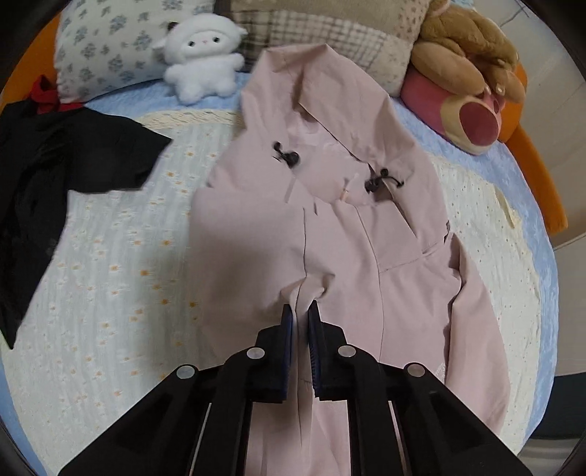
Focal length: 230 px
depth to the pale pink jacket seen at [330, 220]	20 cm.
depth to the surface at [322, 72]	23 cm.
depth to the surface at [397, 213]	20 cm.
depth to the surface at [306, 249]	16 cm.
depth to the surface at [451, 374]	18 cm.
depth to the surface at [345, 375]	7 cm.
